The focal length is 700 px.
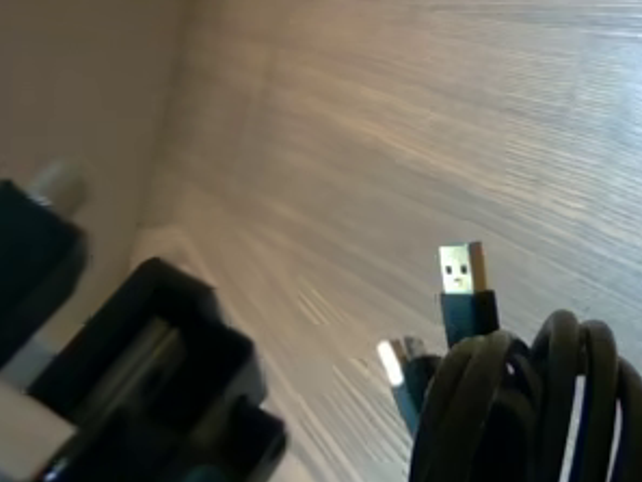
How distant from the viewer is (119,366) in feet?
0.412

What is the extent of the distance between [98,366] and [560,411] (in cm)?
7.9

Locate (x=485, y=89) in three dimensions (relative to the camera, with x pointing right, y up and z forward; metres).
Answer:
(0.101, 0.091, 0.422)

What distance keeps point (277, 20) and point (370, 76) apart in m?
0.183

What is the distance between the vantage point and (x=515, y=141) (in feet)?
1.291

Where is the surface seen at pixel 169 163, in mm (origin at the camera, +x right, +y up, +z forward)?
(-172, 90, 875)

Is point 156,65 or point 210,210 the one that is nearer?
point 210,210

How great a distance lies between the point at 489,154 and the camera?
16.20 inches

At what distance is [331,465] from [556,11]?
338 millimetres

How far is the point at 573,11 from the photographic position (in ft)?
1.219

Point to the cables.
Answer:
[535, 474]

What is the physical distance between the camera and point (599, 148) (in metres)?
0.343

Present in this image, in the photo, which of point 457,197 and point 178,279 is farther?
point 457,197

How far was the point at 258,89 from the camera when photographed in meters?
0.695

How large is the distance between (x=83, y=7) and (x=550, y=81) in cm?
62.5

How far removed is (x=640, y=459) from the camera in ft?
0.366

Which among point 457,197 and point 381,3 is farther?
point 381,3

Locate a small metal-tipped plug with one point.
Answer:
[463,271]

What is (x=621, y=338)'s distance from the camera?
1.030ft
